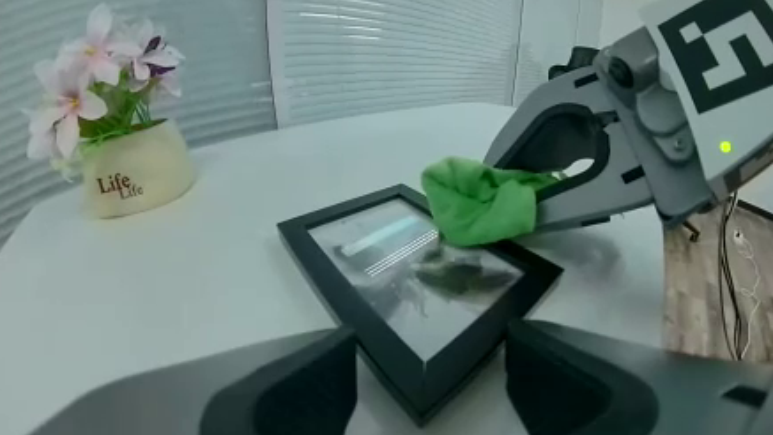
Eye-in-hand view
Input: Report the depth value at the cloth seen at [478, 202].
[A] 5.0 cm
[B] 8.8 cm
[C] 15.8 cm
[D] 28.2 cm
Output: C
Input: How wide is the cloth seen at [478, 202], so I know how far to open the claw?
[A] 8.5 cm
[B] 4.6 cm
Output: B
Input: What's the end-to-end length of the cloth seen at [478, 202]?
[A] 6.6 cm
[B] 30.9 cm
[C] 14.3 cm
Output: A
